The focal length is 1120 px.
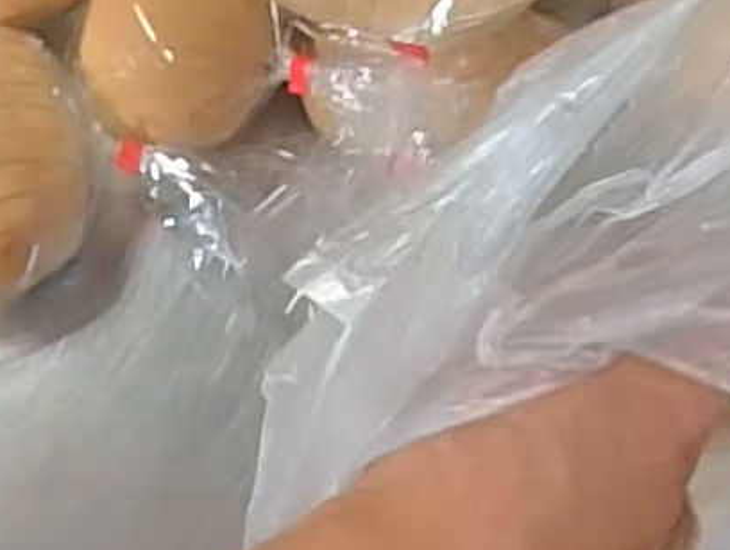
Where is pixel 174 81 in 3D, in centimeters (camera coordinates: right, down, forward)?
(-8.0, -8.2, 46.9)

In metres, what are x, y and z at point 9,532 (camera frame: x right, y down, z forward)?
(-0.143, 0.104, 0.454)

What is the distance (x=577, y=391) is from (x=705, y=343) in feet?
0.109

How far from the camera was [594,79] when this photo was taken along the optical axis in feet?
0.900

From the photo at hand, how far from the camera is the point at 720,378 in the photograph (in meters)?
0.279

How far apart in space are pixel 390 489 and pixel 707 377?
0.270 ft

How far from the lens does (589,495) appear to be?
0.278 m

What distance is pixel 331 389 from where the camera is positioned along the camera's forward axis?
0.943 ft

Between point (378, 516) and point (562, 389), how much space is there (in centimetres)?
5.6

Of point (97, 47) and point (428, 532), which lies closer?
point (428, 532)

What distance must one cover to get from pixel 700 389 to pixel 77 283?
303 millimetres

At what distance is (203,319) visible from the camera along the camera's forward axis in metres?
0.495

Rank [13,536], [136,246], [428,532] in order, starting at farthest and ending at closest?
[136,246] → [13,536] → [428,532]

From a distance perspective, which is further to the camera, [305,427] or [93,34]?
[93,34]

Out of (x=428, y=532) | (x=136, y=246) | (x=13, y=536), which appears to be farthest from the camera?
(x=136, y=246)

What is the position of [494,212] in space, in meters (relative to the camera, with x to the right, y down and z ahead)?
(0.032, -0.016, 0.279)

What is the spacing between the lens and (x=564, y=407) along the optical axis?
0.932ft

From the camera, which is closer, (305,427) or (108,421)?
(305,427)

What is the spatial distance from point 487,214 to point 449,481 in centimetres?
6.7

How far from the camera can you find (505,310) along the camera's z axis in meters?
0.288

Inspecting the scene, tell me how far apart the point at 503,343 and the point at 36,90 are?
0.273 m

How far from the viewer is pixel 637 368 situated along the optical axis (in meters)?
0.281

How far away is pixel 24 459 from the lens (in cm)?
46.6
